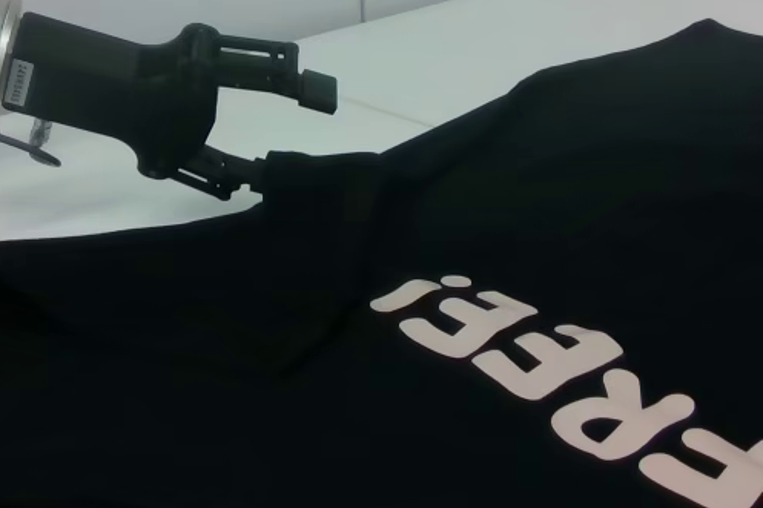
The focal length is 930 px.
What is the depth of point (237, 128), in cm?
67.1
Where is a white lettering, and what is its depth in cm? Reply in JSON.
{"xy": [642, 424], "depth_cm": 32.0}
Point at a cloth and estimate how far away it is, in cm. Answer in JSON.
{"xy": [484, 327], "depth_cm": 38.6}
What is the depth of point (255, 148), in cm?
62.7
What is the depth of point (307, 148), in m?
0.615
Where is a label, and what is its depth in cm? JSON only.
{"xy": [20, 74], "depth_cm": 41.7}
